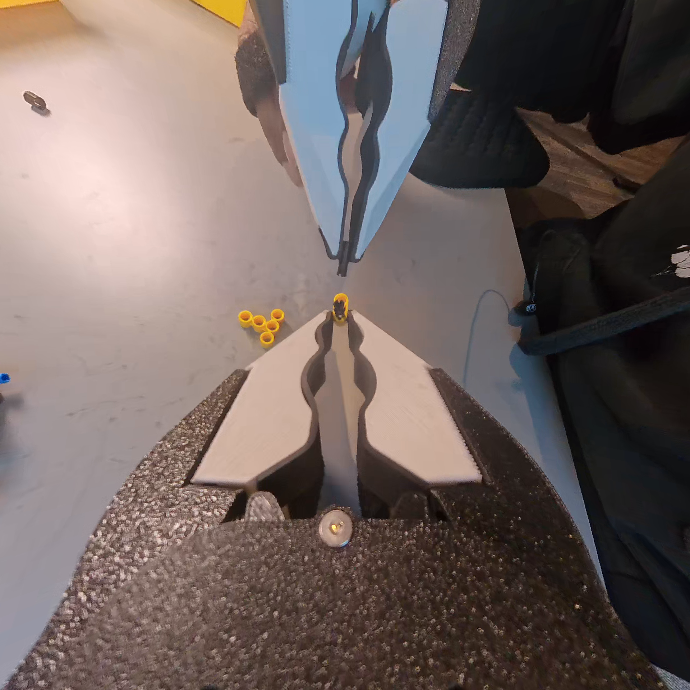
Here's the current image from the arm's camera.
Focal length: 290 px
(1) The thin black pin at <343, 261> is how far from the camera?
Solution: I'd say 0.138m.
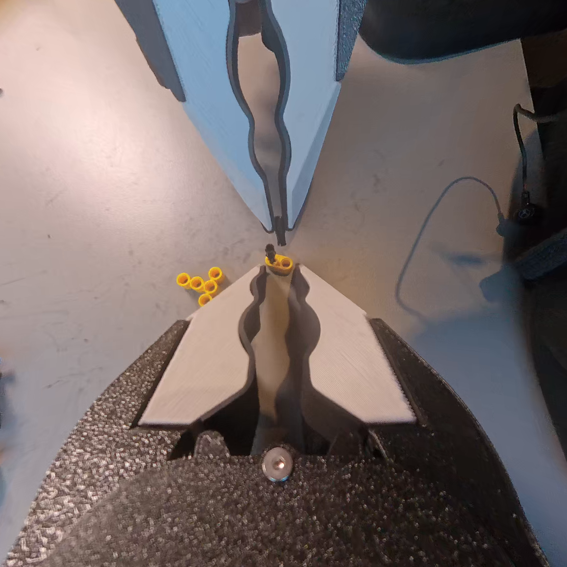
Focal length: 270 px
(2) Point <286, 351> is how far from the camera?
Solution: I'd say 0.143m.
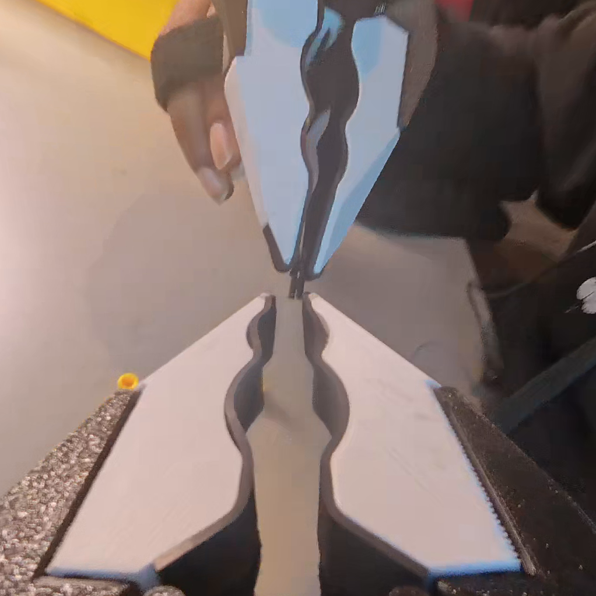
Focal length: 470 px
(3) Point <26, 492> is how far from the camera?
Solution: I'd say 0.071m.
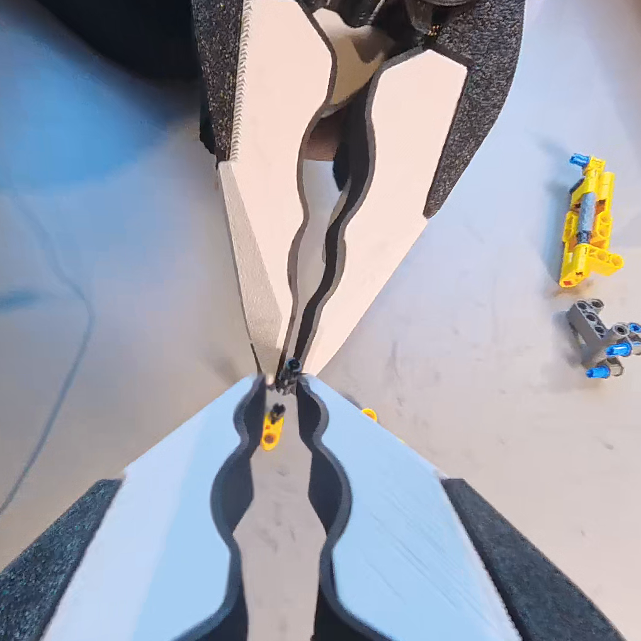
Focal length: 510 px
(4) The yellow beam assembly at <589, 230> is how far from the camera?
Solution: I'd say 0.275m.
